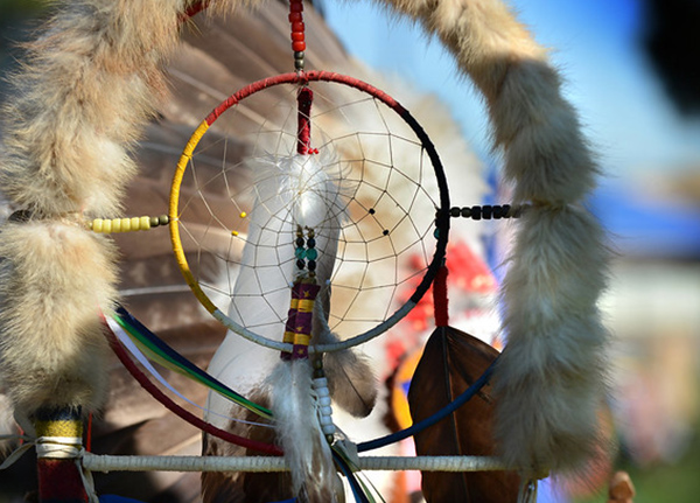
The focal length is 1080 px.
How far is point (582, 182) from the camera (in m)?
0.559
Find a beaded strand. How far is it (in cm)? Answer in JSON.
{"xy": [488, 211], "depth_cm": 58.4}
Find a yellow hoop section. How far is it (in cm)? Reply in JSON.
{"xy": [175, 218], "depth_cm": 57.7}
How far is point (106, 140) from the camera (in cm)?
58.0
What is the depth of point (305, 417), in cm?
55.0
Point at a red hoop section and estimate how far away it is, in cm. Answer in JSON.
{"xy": [305, 81], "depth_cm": 59.3}
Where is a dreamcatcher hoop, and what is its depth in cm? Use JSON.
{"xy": [305, 81], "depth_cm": 59.3}
